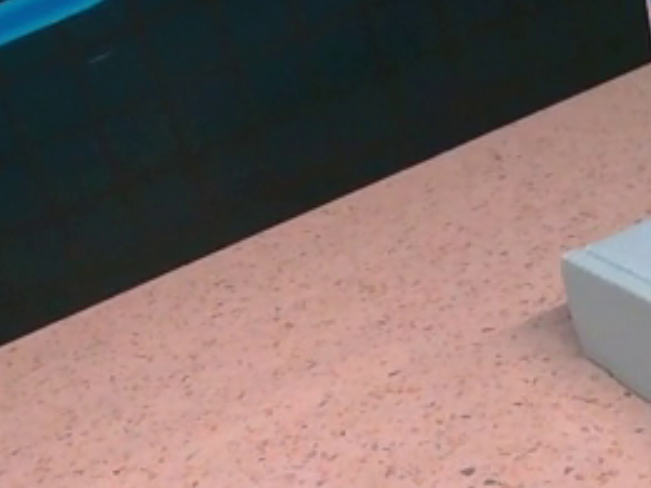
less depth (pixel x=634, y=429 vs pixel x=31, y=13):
pixel x=634, y=429
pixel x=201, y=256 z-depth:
52.5 cm
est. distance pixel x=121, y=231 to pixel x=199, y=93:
8.1 cm
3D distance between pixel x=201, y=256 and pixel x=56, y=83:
11.8 cm
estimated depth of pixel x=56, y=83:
47.6 cm
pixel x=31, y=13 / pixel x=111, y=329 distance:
15.6 cm
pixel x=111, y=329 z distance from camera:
47.8 cm
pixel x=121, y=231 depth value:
50.6 cm
